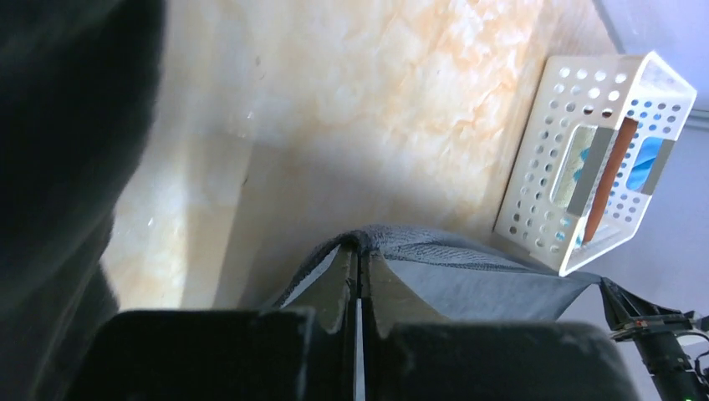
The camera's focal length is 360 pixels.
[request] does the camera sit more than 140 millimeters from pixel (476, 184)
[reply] yes
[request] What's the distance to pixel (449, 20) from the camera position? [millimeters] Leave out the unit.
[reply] 246
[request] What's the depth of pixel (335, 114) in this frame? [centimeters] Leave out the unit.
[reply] 21.3
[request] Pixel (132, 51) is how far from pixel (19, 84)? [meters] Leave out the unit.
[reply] 0.038
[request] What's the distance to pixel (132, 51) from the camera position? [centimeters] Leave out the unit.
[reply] 14.0
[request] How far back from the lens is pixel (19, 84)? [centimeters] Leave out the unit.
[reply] 12.2
